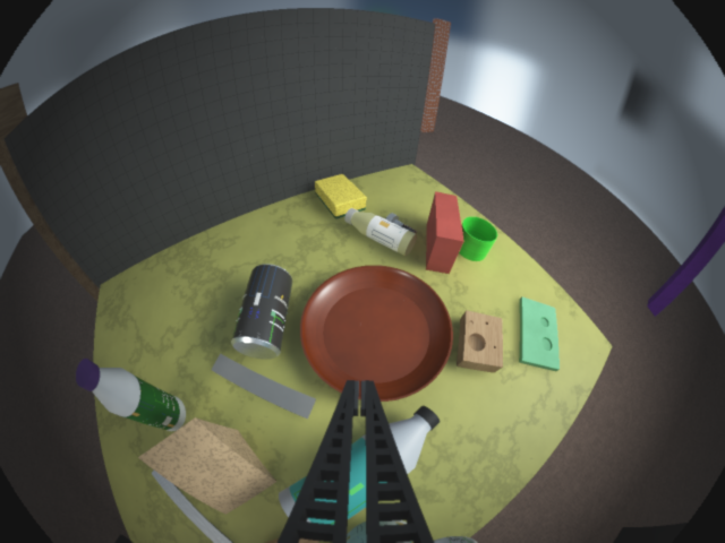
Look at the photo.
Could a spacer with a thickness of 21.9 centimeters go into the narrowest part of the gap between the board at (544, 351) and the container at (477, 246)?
no
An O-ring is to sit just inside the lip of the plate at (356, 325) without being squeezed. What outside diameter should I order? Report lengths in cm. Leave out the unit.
20.5
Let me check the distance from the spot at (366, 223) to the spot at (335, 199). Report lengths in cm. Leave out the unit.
9.7
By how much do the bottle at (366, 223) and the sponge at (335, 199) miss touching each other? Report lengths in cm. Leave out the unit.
1.8
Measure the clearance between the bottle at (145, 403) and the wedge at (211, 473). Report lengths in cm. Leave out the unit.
4.9
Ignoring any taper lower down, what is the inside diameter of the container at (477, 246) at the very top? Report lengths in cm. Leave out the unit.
6.8
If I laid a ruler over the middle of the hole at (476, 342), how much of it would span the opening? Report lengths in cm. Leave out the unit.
2.8
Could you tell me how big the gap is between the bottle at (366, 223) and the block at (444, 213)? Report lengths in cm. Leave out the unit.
2.3
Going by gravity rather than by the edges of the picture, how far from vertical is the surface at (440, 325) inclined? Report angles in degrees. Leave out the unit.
55
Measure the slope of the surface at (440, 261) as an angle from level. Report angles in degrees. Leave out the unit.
90
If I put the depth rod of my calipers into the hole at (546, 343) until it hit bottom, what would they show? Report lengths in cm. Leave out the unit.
0.4
